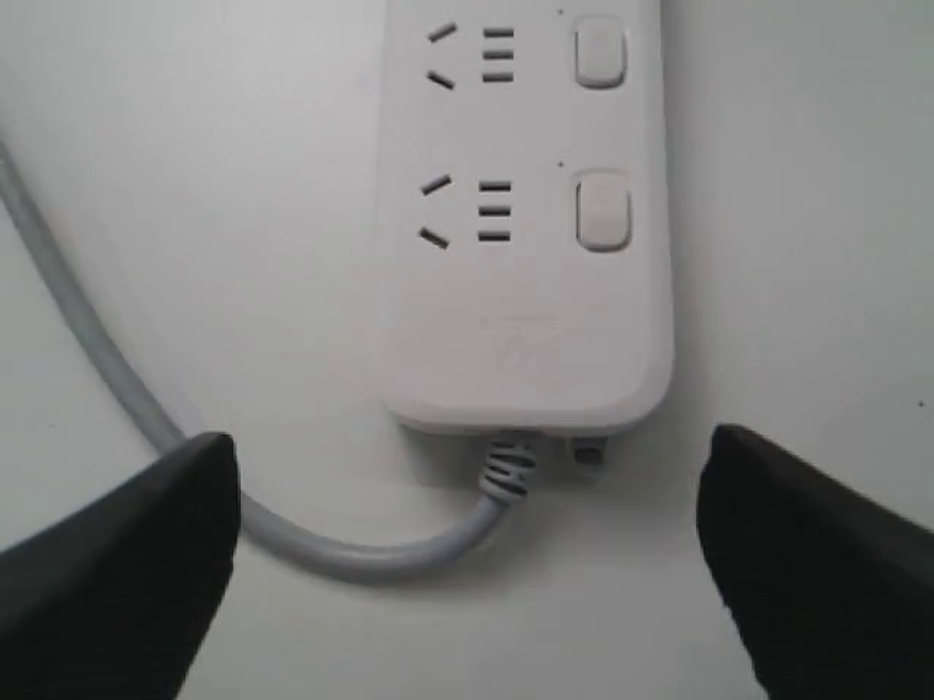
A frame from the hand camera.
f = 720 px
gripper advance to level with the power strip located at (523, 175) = 5.9 centimetres
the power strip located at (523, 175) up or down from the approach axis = Up
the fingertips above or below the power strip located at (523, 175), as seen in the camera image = Below
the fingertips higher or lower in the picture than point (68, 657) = Higher
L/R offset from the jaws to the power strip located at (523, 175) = Right by 1.1 centimetres
